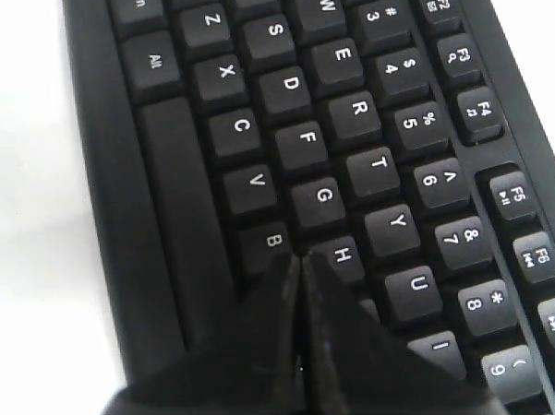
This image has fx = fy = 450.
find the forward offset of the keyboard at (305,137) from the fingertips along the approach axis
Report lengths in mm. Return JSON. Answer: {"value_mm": 36}
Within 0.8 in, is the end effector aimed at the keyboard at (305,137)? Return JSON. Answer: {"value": false}
